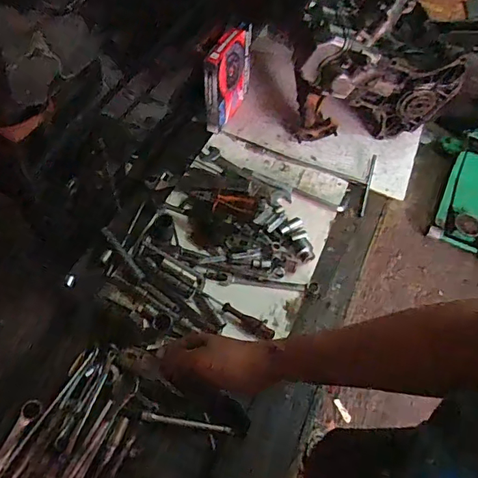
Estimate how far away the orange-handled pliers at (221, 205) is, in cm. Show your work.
Edge pixels: (191, 193), (258, 210)
Physical size parallel to the image plane ≈ 15.3 cm
Size in the image = √((258 - 191)² + (210 - 193)²) = 69 px
Focal length ≈ 460 px
Depth = focal length × physical size / size in the image = 460 × 15.3 / 69 = 102.0 cm
